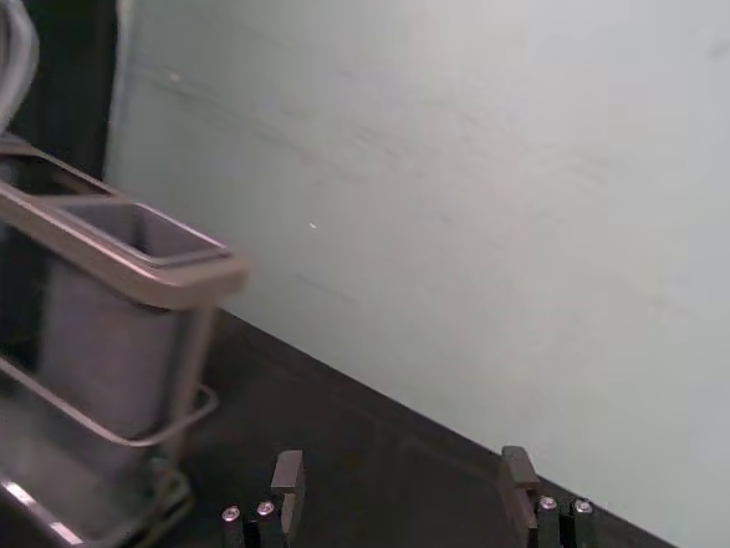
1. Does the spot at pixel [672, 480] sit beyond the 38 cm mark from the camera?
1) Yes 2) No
1) Yes
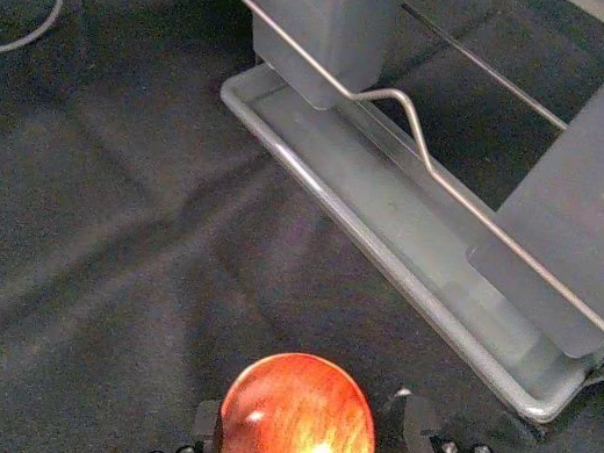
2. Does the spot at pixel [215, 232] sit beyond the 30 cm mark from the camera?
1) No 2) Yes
1) No
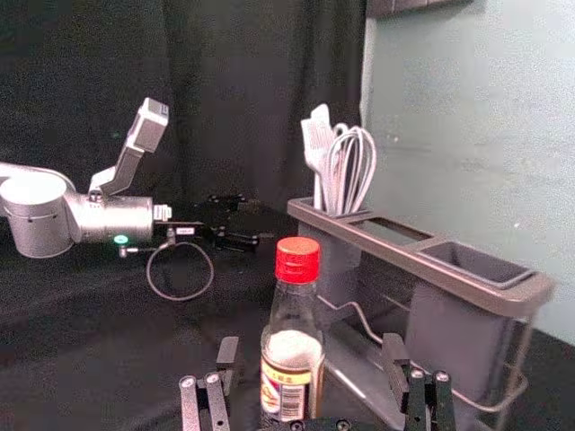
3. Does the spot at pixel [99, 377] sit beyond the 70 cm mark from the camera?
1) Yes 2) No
2) No
